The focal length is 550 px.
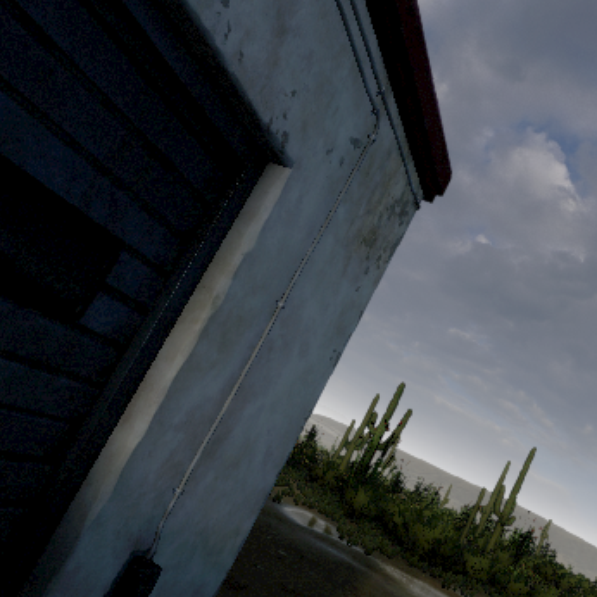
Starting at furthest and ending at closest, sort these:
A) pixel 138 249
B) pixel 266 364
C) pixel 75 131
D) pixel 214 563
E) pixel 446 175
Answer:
pixel 446 175
pixel 214 563
pixel 266 364
pixel 138 249
pixel 75 131

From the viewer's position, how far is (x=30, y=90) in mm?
1740

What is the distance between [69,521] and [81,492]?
0.12 m

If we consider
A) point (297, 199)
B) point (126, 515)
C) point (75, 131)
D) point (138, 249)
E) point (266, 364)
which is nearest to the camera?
point (75, 131)

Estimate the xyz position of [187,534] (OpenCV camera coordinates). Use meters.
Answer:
(-0.55, 1.20, 2.80)

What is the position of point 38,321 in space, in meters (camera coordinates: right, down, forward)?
(-0.83, 0.09, 1.98)

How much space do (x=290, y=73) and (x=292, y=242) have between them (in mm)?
729

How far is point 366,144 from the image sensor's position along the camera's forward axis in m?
2.97

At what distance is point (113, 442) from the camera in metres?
2.30

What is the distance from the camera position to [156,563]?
8.74 feet

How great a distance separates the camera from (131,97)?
6.55 ft

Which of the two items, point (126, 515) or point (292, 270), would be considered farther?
point (292, 270)

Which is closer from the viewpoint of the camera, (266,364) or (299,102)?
(299,102)

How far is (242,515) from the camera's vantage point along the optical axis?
127 inches

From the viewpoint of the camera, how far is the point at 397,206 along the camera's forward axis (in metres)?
3.53

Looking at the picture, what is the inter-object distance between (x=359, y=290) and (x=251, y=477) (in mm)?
1305

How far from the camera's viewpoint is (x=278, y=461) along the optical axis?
3.37 meters

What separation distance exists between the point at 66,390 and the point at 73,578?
2.54ft

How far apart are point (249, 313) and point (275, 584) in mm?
7912

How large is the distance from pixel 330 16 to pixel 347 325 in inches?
68.3

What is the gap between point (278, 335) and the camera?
2.89 metres

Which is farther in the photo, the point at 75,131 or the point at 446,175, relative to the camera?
the point at 446,175

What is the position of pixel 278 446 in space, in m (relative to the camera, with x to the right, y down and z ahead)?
(-0.11, 0.89, 3.30)
